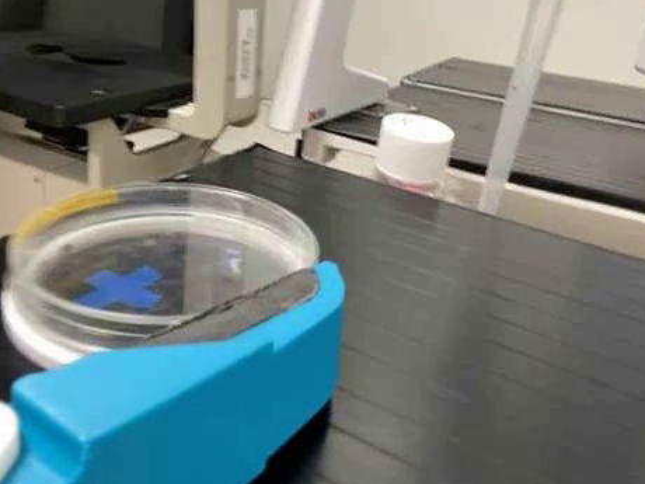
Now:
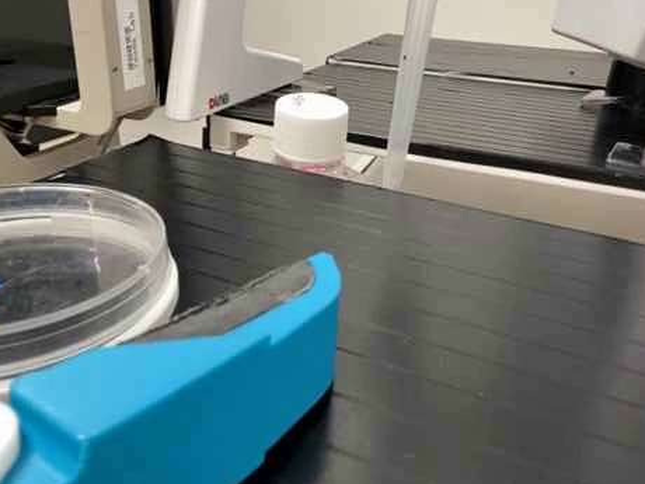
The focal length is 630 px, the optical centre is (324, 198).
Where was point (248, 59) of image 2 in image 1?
[346, 76]
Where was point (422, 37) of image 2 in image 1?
[533, 69]
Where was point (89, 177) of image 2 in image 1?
[212, 180]
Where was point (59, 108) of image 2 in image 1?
[171, 111]
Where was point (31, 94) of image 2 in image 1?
[149, 96]
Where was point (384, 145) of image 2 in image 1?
[480, 170]
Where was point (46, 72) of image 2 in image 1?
[158, 75]
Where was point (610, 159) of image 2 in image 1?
out of view
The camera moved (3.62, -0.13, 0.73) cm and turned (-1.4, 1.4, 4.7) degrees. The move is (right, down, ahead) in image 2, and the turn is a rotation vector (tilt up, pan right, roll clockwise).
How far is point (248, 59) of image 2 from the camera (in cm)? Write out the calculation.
Same point in image 1: (346, 76)
Lens distortion: small
Without the rotation = (346, 76) rotated by (1.4, -1.4, -4.7) degrees = (320, 59)
Shift in x = 320 - 248 = 72 px
Pixels from centre = 320 - 324 = -4 px
Depth = (focal length * move right - pixels from centre * move ahead) / shift = (630 * 3.62 - (-4) * 0.73) / 72 = (2280.6 - (-2.92)) / 72 = 2283.52 / 72 = 31.7 cm
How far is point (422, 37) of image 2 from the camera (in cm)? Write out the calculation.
Same point in image 1: (533, 69)
Lens distortion: small
Without the rotation = (533, 69) rotated by (1.4, -1.4, -4.7) degrees = (505, 38)
Shift in x = 505 - 422 = 83 px
Pixels from centre = 505 - 324 = 181 px
Depth = (focal length * move right - pixels from centre * move ahead) / shift = (630 * 3.62 - 181 * 0.73) / 83 = (2280.6 - 132.13) / 83 = 2148.47 / 83 = 25.9 cm
